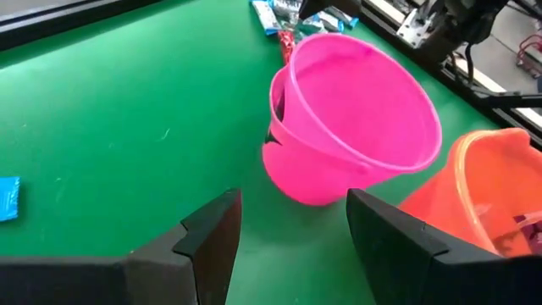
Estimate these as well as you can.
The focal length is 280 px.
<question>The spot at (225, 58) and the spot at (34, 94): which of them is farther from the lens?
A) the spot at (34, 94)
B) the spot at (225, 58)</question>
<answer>B</answer>
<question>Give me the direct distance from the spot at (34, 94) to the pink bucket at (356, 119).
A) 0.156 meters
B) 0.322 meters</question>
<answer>B</answer>
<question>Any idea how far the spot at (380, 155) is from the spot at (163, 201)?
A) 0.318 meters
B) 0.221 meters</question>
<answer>B</answer>
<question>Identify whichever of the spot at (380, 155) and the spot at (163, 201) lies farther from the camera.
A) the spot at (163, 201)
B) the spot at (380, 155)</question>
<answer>B</answer>
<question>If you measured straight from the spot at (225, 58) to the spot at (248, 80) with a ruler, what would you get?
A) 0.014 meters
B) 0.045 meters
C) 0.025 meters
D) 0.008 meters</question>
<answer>B</answer>
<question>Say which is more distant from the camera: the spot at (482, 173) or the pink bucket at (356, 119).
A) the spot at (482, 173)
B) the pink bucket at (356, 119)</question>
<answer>B</answer>
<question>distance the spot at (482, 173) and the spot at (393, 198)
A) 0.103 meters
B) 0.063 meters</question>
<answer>A</answer>
